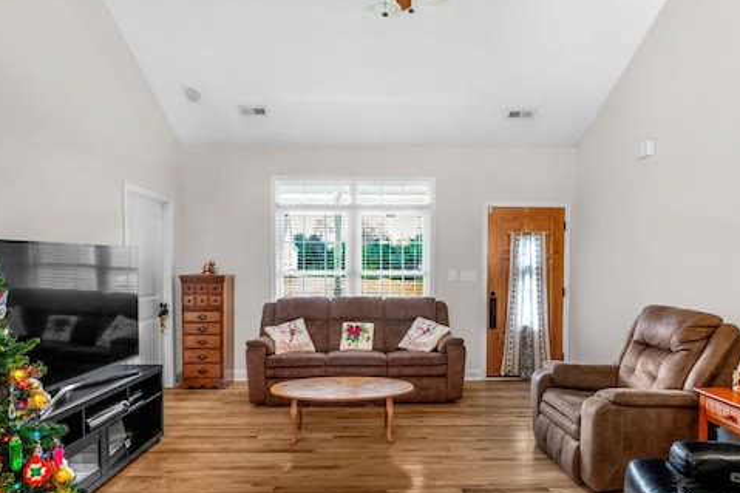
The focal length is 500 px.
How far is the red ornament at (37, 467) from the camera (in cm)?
152.9
